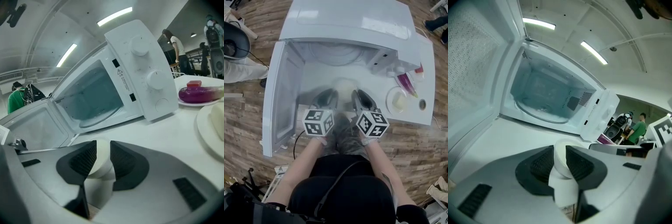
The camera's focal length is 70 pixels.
depth at point (121, 118) = 21 centimetres
est. distance point (107, 168) to point (123, 79) = 22 centimetres
camera range to point (123, 79) = 16 centimetres
point (107, 168) depth estimate = 12 centimetres
camera-to-point (137, 116) distance = 20 centimetres
point (96, 109) or point (71, 140) farther away = Point (96, 109)
point (136, 116) camera range = 20 centimetres
